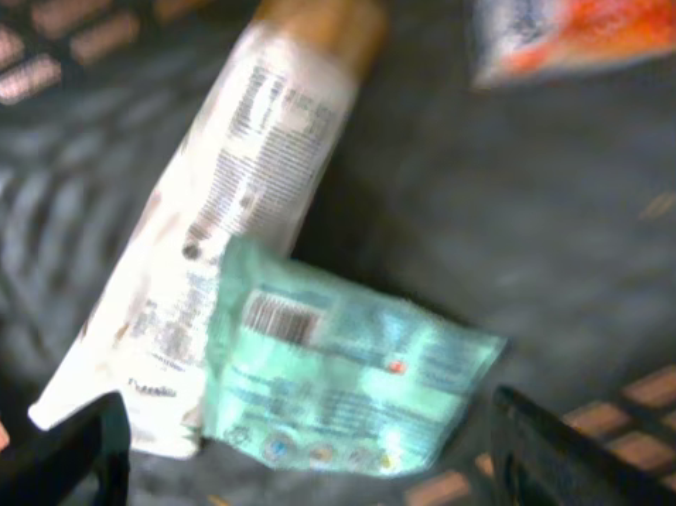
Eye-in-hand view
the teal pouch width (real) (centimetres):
7.7
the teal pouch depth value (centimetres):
17.6
